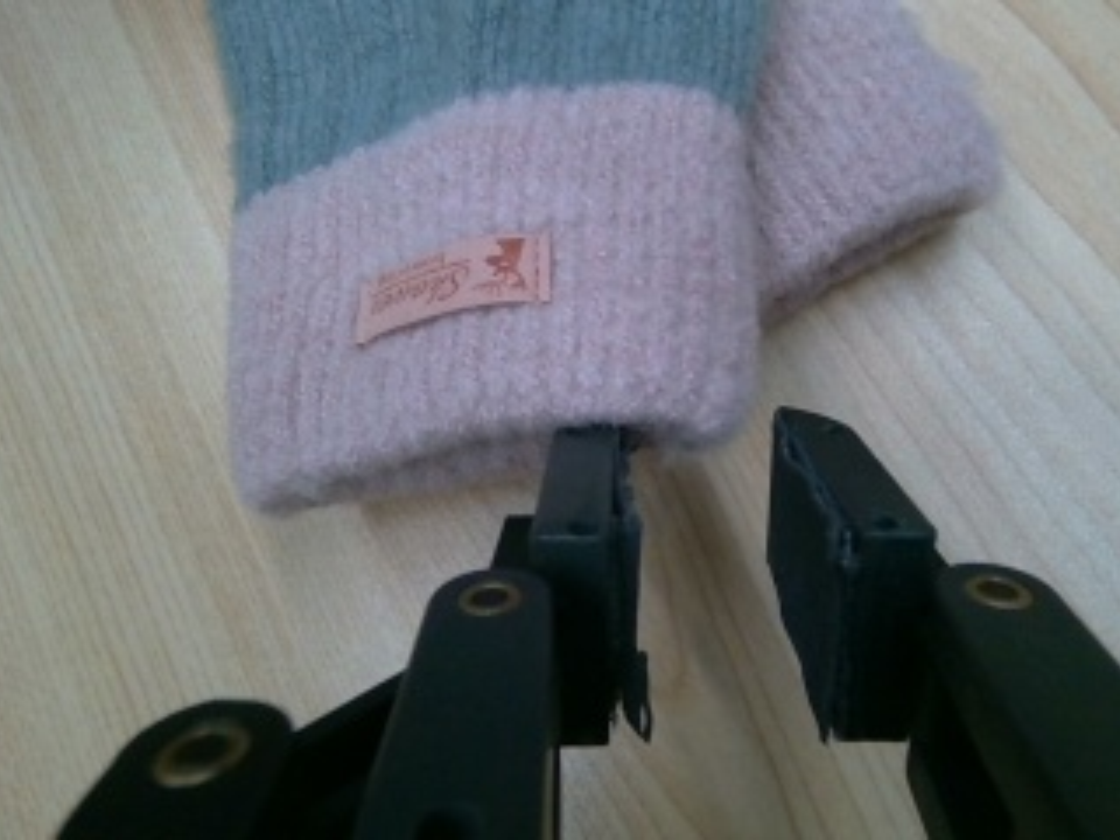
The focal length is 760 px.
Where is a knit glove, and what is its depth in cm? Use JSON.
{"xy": [495, 229], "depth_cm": 11.1}
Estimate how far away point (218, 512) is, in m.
0.14
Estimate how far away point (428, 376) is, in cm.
10.7
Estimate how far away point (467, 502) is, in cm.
13.2
